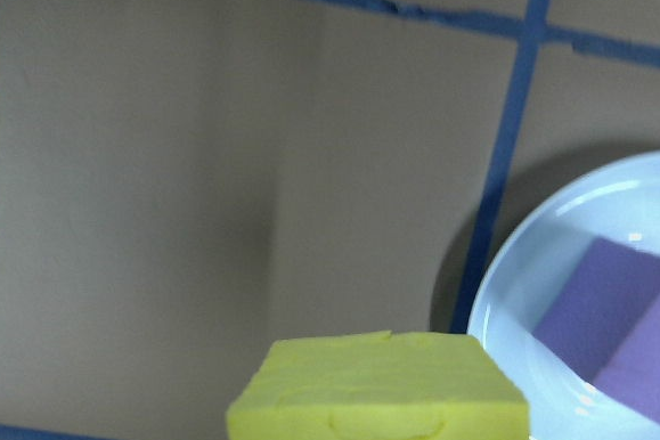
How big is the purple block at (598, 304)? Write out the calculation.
True size ≈ 6.0 cm
Opposite edges: (561, 358), (637, 251)
Apparent size = √((637 - 561)² + (358 - 251)²) = 131 px
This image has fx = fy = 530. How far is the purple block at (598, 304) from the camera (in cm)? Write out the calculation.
Distance from the camera = focal length · true size / apparent size = 530 · 6.0 / 131 = 24.3 cm
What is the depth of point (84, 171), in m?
0.249
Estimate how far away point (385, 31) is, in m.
0.240
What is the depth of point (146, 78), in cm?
24.1
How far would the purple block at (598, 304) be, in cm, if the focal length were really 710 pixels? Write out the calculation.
Distance from the camera = focal length · true size / apparent size = 710 · 6.0 / 131 = 32.5 cm
